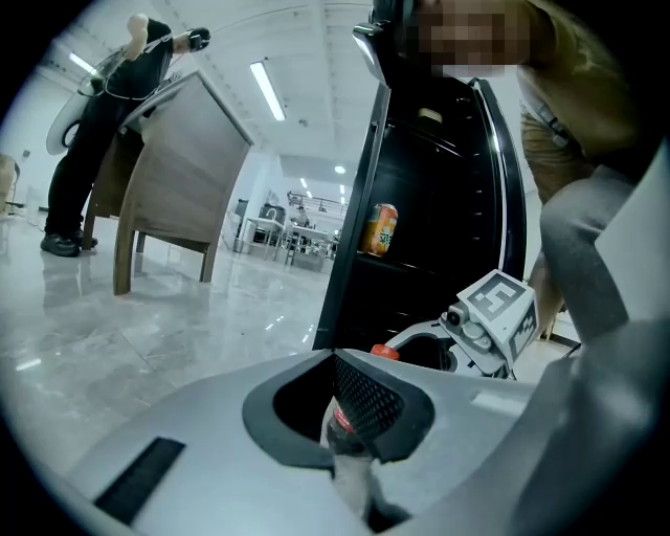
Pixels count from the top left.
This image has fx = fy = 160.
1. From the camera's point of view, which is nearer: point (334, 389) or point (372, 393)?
point (372, 393)
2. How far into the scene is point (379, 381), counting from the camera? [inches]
2.8 in
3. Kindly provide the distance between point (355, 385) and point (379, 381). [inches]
0.7 in
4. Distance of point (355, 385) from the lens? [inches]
3.2 in
